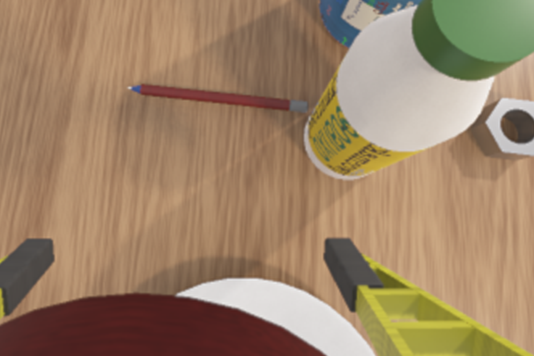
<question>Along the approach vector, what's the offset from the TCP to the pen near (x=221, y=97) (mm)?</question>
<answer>123 mm.</answer>
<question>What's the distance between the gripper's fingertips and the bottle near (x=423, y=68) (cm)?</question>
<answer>9.2 cm.</answer>
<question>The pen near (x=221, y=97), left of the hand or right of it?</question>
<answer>Pretty sure it's right.</answer>
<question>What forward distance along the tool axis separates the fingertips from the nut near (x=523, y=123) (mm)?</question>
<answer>Roughly 106 mm ahead of the tips.</answer>
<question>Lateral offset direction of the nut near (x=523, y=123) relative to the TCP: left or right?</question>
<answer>I'd say right.</answer>
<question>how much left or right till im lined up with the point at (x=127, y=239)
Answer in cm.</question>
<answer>4.5 cm to the left or so.</answer>
